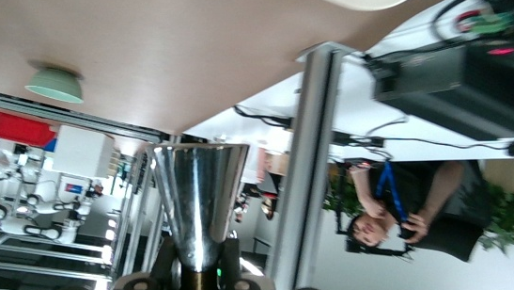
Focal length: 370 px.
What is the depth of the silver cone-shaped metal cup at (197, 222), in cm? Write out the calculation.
Physical size ≈ 4.8 cm
Edge pixels: (197, 144), (197, 271)
Size in pixels = 271 − 144 = 127 px
Depth = focal length × physical size ÷ size in pixels = 370 × 4.8 ÷ 127 = 14.0 cm
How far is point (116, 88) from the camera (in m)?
0.968
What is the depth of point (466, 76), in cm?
39.1
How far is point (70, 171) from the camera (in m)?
2.245
